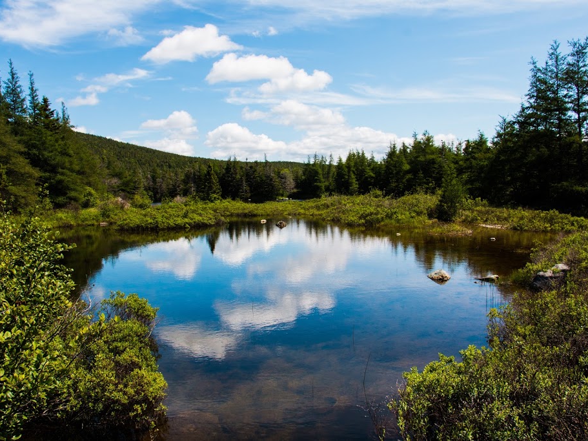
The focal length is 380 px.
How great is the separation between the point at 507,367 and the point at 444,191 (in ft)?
132

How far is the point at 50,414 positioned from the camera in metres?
9.04

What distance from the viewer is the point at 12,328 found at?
530 centimetres

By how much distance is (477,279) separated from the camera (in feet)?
74.4

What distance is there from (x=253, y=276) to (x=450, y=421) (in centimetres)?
1739

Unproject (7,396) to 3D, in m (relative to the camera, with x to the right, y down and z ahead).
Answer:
(-3.53, 2.17, 4.59)

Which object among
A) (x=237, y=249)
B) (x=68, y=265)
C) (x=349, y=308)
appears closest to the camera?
(x=349, y=308)

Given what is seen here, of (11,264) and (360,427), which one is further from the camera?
(360,427)

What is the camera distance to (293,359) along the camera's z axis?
44.4 feet

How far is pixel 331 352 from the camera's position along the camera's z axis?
14.0 meters

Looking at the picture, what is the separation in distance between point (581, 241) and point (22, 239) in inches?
954

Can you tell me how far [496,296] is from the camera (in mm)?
19137

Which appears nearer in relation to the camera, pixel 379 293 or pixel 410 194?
pixel 379 293

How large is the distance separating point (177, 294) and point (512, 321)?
1590cm

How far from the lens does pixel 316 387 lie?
11838 millimetres

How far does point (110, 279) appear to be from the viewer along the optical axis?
76.5ft

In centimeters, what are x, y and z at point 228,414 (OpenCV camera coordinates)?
(-181, 533, 1040)

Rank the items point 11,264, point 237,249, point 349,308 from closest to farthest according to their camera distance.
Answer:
1. point 11,264
2. point 349,308
3. point 237,249

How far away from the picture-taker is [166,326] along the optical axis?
16355mm

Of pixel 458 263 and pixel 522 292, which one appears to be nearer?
pixel 522 292

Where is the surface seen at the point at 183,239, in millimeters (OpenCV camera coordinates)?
(-11504, 2023, 39358)

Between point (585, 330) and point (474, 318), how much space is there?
22.7ft

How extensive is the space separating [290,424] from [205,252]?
78.5 ft
